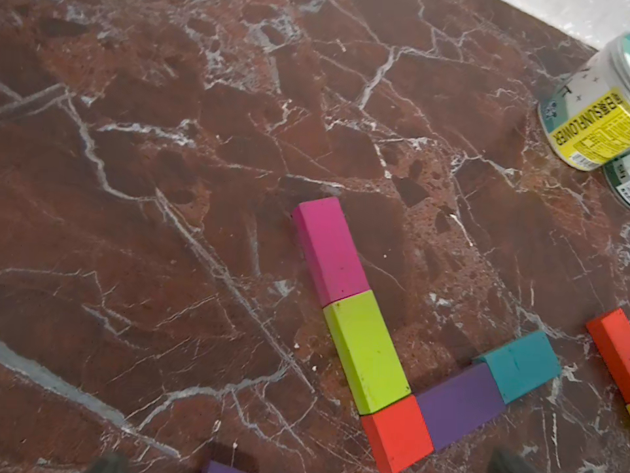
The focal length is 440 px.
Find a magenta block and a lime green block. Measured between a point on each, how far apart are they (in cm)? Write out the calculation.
Magenta block: at (325, 237), depth ≈ 26.9 cm
Lime green block: at (356, 321), depth ≈ 25.6 cm
Offset in the image plane ≈ 4.9 cm
Depth offset = 26.9 − 25.6 = 1.3 cm
Total distance = √(offset in the image plane² + depth offset²) = √(4.9² + 1.3²) = 5.1 cm
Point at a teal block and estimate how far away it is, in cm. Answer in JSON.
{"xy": [521, 363], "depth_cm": 29.1}
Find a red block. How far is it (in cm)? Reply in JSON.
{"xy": [613, 333], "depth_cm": 33.5}
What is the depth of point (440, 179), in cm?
34.7
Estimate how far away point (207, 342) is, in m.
0.235
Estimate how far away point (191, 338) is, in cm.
23.3
